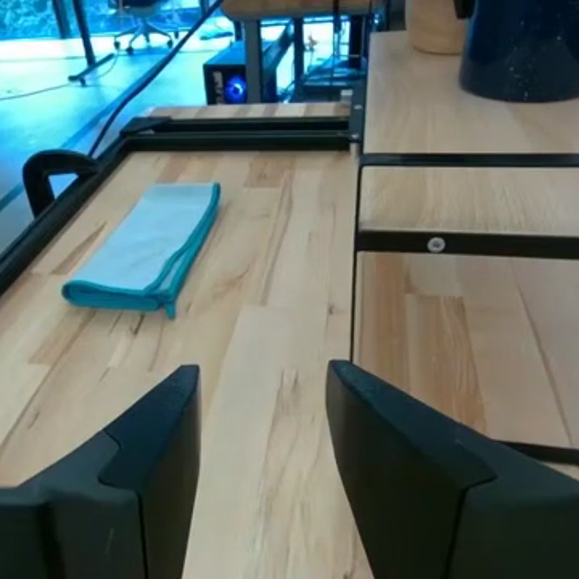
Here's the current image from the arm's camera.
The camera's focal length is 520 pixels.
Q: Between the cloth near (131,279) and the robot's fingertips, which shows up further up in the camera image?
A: the cloth near (131,279)
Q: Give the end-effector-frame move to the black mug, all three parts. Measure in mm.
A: right 194 millimeters, up 92 millimeters, forward 263 millimeters
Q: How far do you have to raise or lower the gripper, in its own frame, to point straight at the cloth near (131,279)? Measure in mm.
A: down 88 millimeters
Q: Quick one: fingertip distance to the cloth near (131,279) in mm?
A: 359 millimeters
